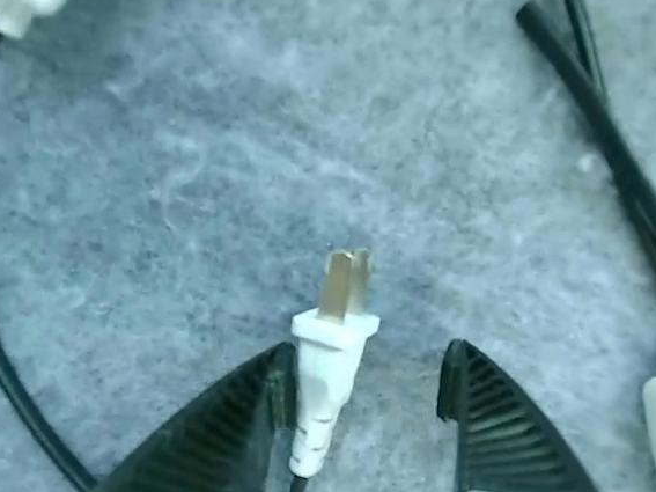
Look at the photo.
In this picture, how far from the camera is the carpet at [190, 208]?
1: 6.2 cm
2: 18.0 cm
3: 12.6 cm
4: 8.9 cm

3

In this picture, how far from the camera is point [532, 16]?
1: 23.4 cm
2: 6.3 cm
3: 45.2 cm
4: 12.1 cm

4

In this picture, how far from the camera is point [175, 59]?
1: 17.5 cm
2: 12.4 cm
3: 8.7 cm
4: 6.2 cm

2

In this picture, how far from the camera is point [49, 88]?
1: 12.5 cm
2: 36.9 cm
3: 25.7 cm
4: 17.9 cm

1

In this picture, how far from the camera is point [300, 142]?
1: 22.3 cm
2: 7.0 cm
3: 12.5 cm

3

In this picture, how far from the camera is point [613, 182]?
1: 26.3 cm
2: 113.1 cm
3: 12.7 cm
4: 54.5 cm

3

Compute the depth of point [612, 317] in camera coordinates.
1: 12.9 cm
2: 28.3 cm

1

